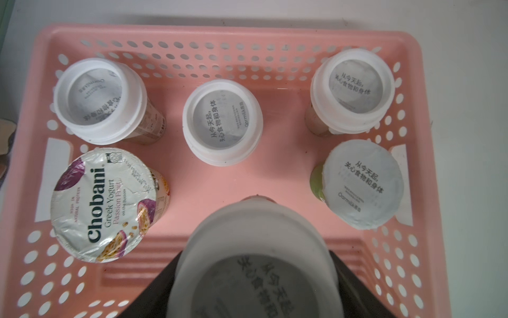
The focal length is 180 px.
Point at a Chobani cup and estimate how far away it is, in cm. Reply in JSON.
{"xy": [110, 200], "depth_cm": 16.3}
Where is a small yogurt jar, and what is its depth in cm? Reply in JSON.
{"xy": [223, 116], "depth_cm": 16.0}
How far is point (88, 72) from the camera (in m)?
0.153
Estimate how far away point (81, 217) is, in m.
0.158
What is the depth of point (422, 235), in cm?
14.7
